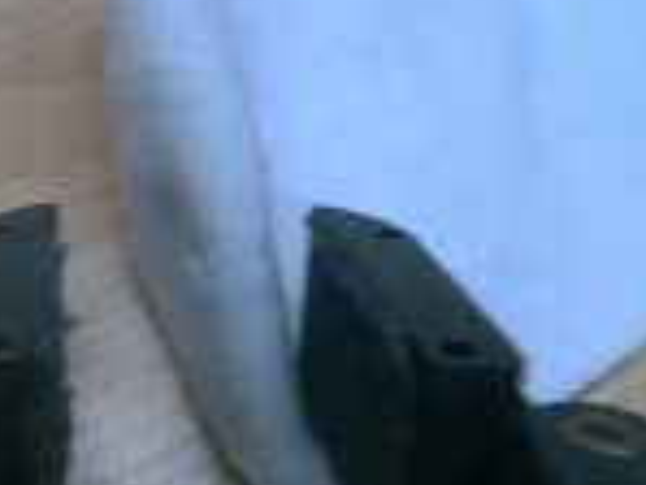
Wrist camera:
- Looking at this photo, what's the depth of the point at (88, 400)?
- About 10.7 cm.
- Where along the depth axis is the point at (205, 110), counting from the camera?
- About 10.0 cm.
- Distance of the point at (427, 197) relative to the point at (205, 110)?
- About 3.4 cm.
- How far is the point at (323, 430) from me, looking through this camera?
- About 9.3 cm.
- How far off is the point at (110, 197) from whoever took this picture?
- About 12.0 cm.
